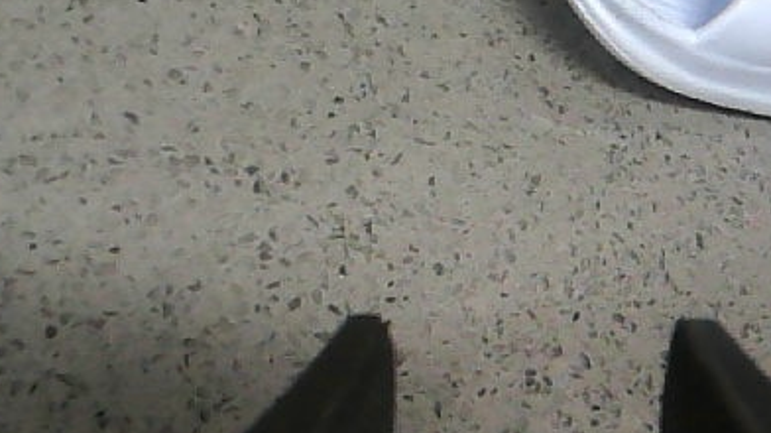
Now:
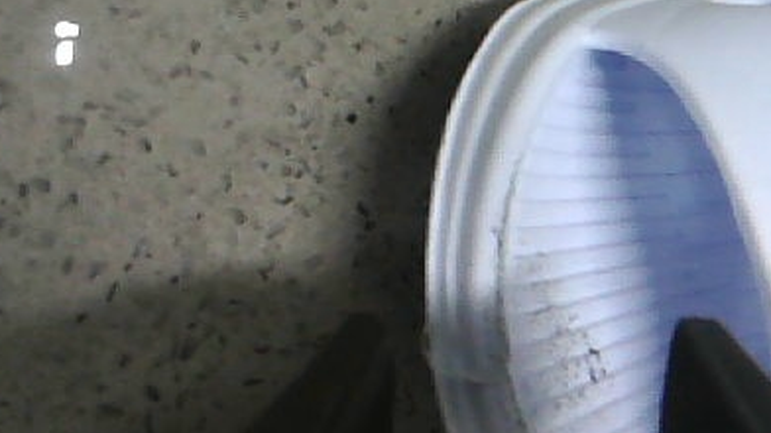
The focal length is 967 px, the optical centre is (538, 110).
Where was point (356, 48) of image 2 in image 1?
out of view
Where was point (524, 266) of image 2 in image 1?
out of view
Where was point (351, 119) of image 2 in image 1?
out of view
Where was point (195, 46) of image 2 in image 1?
out of view
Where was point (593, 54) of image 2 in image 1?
out of view
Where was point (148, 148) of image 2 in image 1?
out of view
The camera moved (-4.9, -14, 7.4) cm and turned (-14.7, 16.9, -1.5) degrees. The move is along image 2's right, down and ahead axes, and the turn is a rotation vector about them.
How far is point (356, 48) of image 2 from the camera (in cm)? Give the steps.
Match in image 1: out of view, so can't triangulate
Estimated depth ~ 16.4 cm
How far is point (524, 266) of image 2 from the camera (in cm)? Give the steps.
Match in image 1: out of view, so can't triangulate
Estimated depth ~ 14.2 cm
